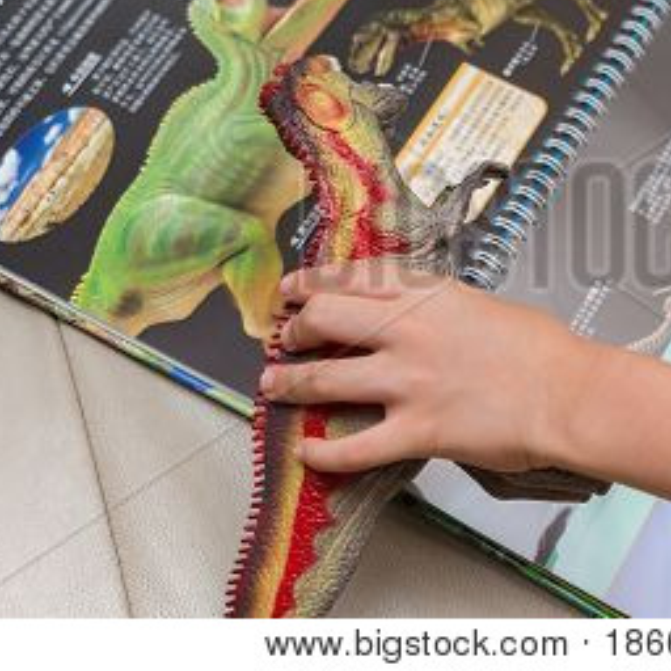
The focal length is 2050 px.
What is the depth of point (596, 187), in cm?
88.9
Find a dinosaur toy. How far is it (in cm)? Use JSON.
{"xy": [349, 226], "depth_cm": 77.4}
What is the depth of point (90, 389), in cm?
84.8
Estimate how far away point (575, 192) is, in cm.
88.6
